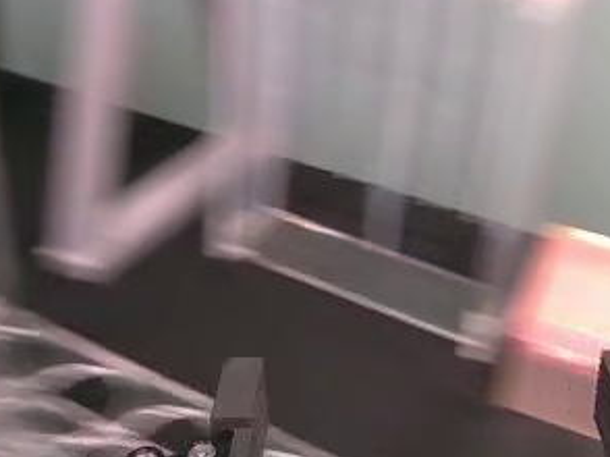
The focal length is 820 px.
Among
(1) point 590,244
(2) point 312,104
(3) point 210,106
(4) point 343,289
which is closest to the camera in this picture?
(1) point 590,244

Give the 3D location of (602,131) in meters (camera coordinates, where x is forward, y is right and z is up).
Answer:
(0.775, 0.291, 0.094)

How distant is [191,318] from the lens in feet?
1.41

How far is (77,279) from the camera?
0.45m

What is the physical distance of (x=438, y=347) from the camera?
0.42 meters

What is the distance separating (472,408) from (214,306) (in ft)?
0.46

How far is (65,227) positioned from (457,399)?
21.8cm

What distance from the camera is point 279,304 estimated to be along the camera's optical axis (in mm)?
440

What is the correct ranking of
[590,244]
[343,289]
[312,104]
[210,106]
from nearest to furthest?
[590,244] < [343,289] < [312,104] < [210,106]

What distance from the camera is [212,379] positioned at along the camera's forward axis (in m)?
0.39

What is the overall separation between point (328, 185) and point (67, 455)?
0.25 metres

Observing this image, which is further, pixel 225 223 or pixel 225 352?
pixel 225 223

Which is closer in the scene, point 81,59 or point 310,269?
point 81,59

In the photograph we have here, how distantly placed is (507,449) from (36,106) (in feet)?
1.36

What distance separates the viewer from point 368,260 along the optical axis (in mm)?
470

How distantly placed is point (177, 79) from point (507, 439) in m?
0.72

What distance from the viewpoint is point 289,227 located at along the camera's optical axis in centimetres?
48.3

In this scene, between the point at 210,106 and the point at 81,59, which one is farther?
the point at 210,106

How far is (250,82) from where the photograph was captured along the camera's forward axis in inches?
16.25

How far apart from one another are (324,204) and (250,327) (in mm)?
117

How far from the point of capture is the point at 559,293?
1.216ft

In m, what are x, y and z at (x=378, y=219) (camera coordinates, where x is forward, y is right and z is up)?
(0.507, 0.046, 0.006)

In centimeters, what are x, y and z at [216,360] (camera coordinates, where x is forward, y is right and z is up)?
(40.4, -4.1, -6.2)
